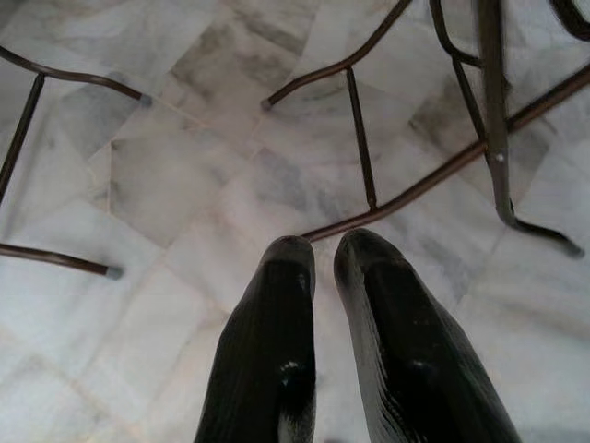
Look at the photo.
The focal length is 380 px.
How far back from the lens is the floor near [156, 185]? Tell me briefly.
Approximately 34.0 in.
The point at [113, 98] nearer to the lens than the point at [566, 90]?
no
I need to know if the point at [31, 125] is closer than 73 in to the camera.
yes
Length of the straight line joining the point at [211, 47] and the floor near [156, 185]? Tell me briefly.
Estimated: 17.8 in.
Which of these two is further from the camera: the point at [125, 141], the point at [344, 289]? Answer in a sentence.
The point at [125, 141] sits farther back.
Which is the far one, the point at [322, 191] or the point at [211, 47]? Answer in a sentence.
The point at [211, 47] is further away.
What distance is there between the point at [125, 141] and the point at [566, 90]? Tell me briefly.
Somewhere around 34.5 in.
